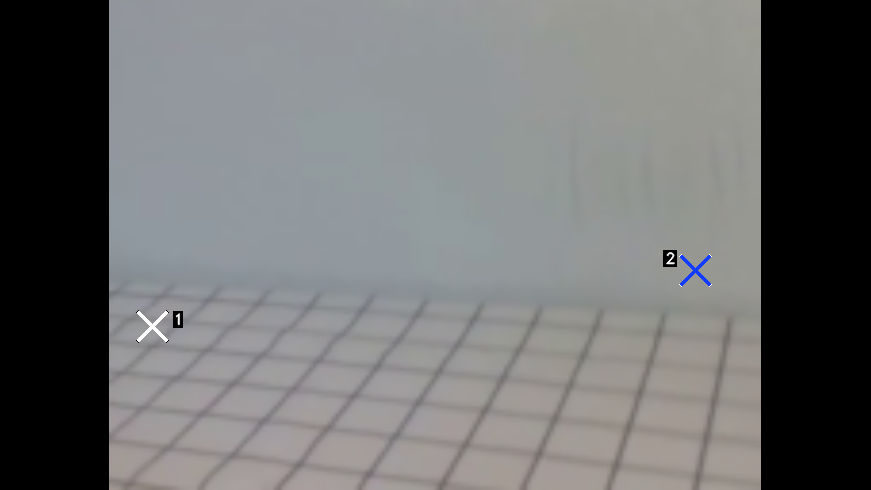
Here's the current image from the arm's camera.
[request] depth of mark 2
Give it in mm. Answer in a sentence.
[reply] From where the picture was taken, mark 2 is about 750 mm away.
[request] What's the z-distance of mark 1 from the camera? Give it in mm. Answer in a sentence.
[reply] Judging by eye, mark 1 is 905 mm from the camera.
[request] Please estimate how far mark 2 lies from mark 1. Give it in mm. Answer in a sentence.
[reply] The Euclidean distance from mark 2 to mark 1 measures 464 mm.
